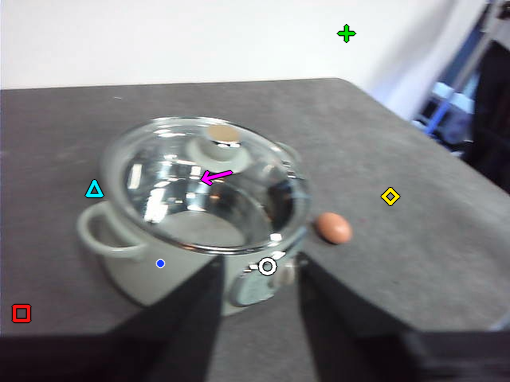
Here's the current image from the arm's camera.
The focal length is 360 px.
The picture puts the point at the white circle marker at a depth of 0.369 meters.
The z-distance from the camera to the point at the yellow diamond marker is 0.719 meters.
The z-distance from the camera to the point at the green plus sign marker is 1.044 meters.
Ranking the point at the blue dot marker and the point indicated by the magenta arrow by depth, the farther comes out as the point indicated by the magenta arrow.
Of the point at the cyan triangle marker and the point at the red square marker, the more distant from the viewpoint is the point at the cyan triangle marker.
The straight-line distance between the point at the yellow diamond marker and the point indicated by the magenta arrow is 0.400 meters.
